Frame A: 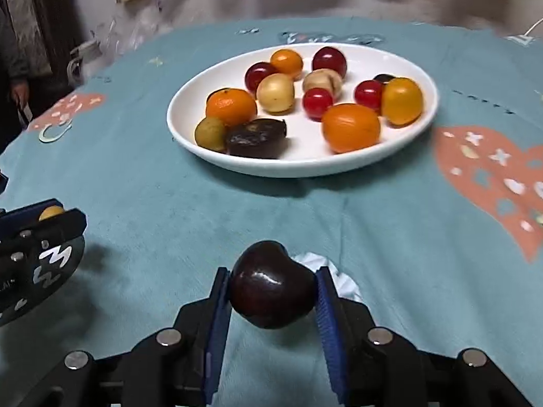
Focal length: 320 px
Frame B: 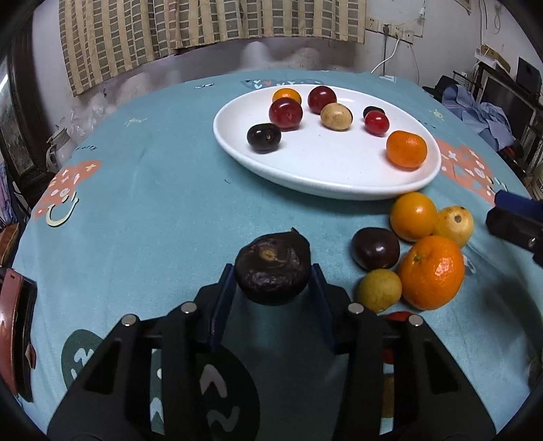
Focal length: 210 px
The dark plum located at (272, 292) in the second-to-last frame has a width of 0.03 metres.
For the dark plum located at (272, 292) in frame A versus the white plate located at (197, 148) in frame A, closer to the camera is the dark plum.
